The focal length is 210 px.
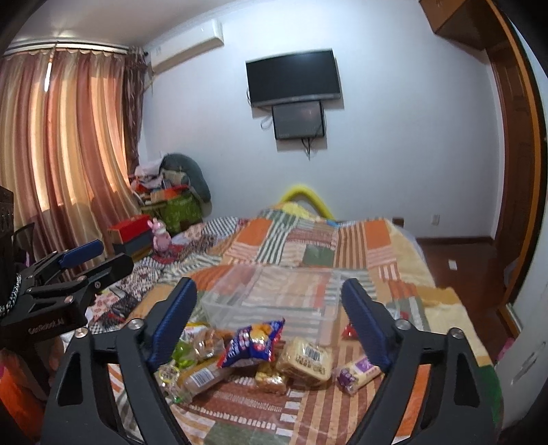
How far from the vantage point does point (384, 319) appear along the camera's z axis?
7.7 cm

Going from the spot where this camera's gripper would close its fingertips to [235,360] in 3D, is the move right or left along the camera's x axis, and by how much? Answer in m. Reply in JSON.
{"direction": "left", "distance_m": 0.049}

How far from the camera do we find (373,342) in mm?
73

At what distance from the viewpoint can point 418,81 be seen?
3.575 feet

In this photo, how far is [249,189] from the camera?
188.0 cm

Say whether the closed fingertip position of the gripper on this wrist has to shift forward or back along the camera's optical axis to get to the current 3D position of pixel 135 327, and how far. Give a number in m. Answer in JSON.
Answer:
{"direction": "back", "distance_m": 0.061}

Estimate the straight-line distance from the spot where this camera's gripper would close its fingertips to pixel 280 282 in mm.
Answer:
443

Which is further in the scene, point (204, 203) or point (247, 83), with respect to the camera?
point (204, 203)

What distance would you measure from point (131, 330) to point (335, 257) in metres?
0.729

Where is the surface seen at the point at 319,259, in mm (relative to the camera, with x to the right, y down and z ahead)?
(180, 112, 717)

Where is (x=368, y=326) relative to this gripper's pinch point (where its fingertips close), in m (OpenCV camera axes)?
(0.044, 0.008, -0.050)

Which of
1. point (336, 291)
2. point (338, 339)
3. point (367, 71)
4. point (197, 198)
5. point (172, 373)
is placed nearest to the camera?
point (172, 373)

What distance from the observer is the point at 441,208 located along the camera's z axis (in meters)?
1.426

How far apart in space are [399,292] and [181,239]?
4.216ft

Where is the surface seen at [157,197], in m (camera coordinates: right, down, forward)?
(-0.936, -0.252, 1.610)

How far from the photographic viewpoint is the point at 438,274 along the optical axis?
119.2 cm

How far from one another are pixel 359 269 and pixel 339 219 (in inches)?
46.50

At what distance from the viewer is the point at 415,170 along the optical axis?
4.590 feet

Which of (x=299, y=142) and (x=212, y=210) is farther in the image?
(x=212, y=210)

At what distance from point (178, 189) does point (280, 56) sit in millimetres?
1453

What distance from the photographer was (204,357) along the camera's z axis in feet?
0.913

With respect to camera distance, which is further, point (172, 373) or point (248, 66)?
point (248, 66)

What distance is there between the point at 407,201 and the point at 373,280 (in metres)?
1.396

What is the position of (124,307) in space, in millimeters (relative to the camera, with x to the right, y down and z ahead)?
(-606, 340, 700)

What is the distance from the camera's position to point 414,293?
1.205 feet

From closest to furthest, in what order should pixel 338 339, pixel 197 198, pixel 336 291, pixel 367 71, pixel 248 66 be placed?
pixel 338 339 < pixel 336 291 < pixel 367 71 < pixel 248 66 < pixel 197 198

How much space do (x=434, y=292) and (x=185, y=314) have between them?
1.728 ft
